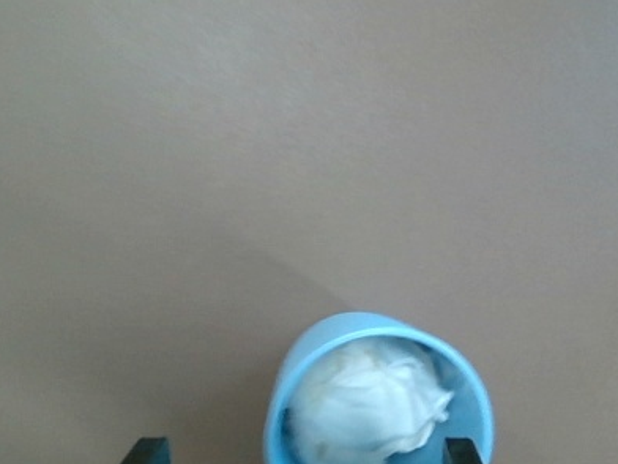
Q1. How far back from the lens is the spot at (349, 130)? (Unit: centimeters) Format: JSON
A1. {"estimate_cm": 30.9}

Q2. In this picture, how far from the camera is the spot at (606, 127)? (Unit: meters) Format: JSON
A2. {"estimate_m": 0.314}

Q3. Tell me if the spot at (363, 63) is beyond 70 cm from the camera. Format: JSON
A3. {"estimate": false}

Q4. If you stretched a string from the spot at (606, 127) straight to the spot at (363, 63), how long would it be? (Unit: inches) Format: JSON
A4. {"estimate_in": 5.2}

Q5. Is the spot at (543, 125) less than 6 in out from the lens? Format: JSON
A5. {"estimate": false}

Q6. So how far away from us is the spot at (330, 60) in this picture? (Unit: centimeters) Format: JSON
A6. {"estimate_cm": 30.8}

